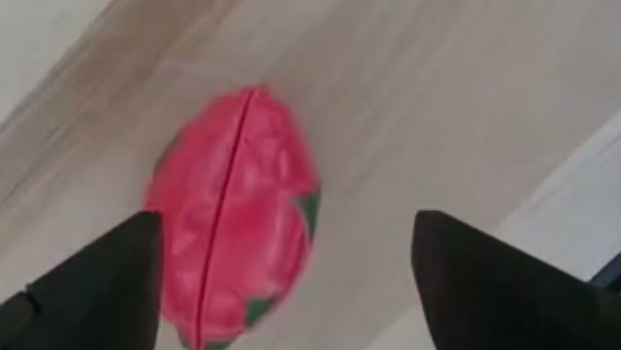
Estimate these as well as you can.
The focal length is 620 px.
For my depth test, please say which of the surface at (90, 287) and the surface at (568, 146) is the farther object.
the surface at (568, 146)
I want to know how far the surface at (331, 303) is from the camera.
21 cm
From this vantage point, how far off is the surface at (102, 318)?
7 cm
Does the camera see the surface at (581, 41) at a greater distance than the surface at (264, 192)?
yep
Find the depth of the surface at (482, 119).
20 cm
